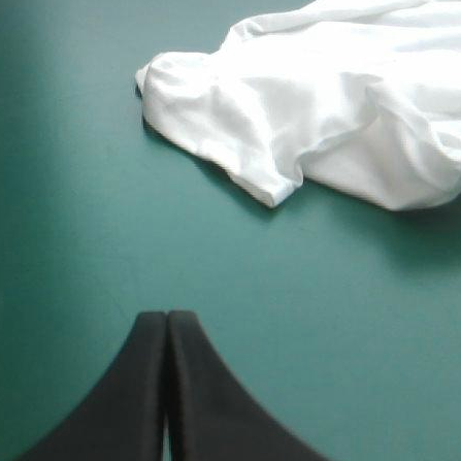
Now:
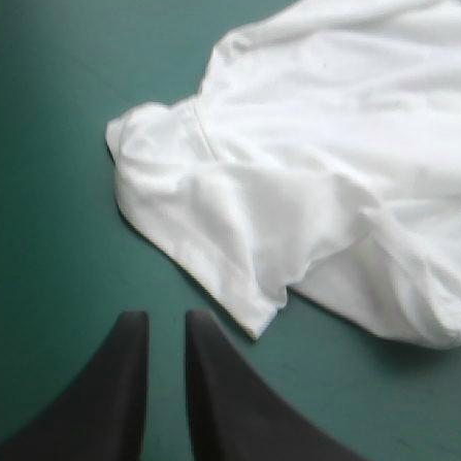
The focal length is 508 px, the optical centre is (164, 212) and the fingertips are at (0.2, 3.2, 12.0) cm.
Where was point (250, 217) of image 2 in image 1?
[266, 116]
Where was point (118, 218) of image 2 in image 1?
[145, 134]
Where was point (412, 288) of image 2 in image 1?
[418, 143]
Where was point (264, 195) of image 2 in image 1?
[279, 95]
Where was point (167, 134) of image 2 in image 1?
[190, 65]
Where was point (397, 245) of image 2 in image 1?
[402, 107]
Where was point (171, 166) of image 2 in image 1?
[194, 81]
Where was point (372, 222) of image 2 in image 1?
[378, 91]
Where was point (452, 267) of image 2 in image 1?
[454, 134]
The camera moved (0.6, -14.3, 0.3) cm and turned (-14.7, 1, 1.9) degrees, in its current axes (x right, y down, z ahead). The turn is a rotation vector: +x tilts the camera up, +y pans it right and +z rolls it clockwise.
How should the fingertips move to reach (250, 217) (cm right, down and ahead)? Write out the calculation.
Same point in image 1: (266, 116)
Lens distortion: small
With the camera's turn undone = (266, 116) rotated by (14.7, -1, -1.9) degrees = (260, -32)
Disparity in y = -32 - 217 = -249 px
Pixels from centre = -32 - 212 = -244 px
Depth = (focal length × move down - pixels from centre × move ahead) / disparity = (508 × (-14.3) - (-244) × 0.3) / (-249) = (-7264.4 - (-73.2)) / (-249) = -7191.2 / (-249) = 28.9 cm
Right of the camera = (x - centre x) × depth / focal length = (250 - 164) × 28.9 / 508 = 4.9 cm
Down from the camera = (y - centre y) × depth / focal length = (217 - 212) × 28.9 / 508 = 0.3 cm
From the fingertips = (right, down, depth) - fingertips = (4.9, 0.3, 28.9) - (0.2, 3.2, 12.0) = (4.7, -2.9, 16.9) cm
Between the fingers? no
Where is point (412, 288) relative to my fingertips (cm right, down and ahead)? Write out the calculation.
Same point in image 1: (418, 143)
Lens distortion: small
With the camera's turn undone = (418, 143) rotated by (14.7, -1, -1.9) degrees = (420, -6)
Disparity in y = -6 - 288 = -294 px
Pixels from centre = -6 - 212 = -218 px
Depth = (focal length × move down - pixels from centre × move ahead) / disparity = (508 × (-14.3) - (-218) × 0.3) / (-294) = (-7264.4 - (-65.4)) / (-294) = -7199 / (-294) = 24.5 cm
Right of the camera ≈ 11.8 cm
Down from the camera ≈ 3.6 cm
From the fingertips = (right, down, depth) - fingertips = (11.8, 3.6, 24.5) - (0.2, 3.2, 12.0) = (11.6, 0.4, 12.5) cm
Between the fingers? no
